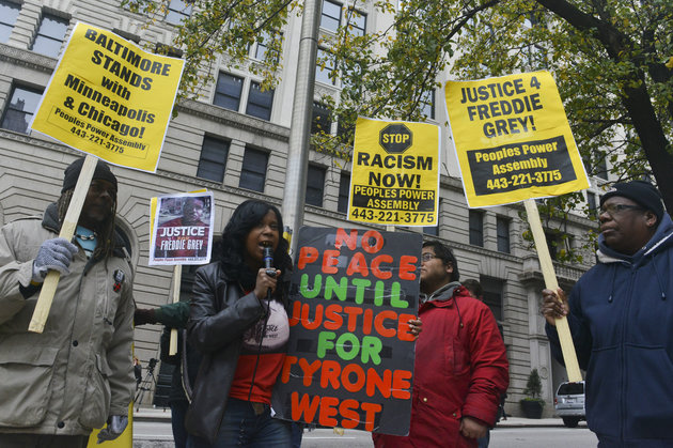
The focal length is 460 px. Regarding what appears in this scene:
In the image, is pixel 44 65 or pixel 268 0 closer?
pixel 268 0

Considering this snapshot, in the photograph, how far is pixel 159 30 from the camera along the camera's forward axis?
18.7m

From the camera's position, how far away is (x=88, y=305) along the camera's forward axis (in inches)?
104

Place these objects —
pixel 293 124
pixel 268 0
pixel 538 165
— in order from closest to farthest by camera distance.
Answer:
1. pixel 538 165
2. pixel 293 124
3. pixel 268 0

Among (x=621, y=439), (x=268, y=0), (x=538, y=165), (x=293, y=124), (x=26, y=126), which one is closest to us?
(x=621, y=439)

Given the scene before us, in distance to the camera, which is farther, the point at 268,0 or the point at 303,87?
the point at 268,0

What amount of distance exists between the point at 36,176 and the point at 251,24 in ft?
34.7

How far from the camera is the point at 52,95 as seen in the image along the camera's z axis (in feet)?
9.85

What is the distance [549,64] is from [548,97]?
8.73 meters

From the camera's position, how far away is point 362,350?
3055mm

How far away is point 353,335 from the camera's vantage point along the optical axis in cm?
310

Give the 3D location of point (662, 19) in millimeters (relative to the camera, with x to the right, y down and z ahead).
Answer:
(5625, -3517, 7852)

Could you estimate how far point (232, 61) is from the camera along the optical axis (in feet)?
33.6

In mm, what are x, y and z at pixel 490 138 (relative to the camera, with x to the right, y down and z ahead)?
(1342, -743, 3961)

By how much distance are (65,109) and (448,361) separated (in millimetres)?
3096

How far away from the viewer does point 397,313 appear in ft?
10.3

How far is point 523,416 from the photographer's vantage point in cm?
2161

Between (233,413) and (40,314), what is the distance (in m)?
1.14

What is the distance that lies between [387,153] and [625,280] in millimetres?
2602

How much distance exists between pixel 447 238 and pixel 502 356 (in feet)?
63.8

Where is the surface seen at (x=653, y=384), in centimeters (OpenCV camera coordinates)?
(166, 84, 239)

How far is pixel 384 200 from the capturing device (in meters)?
4.74

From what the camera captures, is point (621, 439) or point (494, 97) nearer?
point (621, 439)
